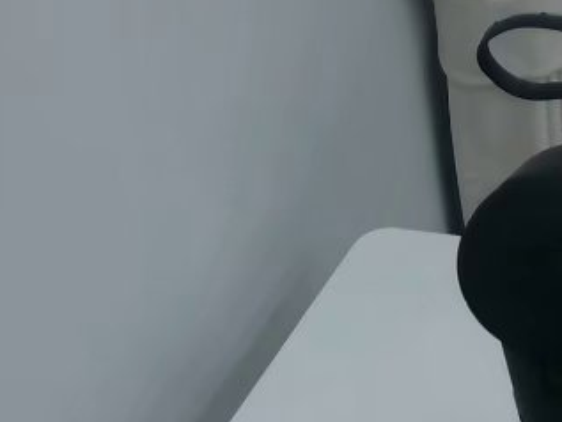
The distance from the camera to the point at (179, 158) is 32 in.
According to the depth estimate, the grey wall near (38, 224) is 27 in from the camera.
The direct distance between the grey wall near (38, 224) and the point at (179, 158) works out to 6 in.
